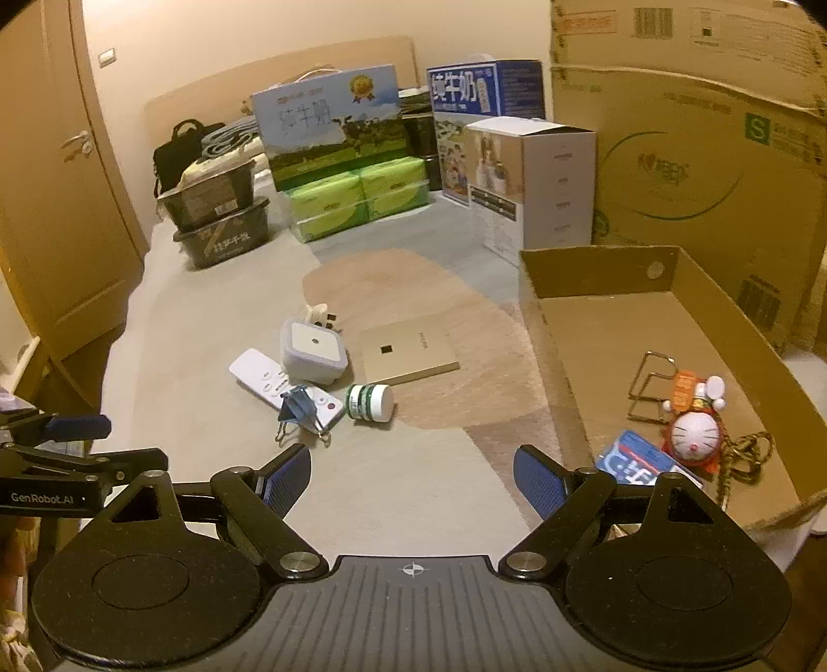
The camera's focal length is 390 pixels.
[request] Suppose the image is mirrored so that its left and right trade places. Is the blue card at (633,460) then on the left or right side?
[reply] left
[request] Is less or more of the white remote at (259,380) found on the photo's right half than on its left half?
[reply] less
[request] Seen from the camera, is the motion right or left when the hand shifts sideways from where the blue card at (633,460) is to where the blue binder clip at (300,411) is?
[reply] left
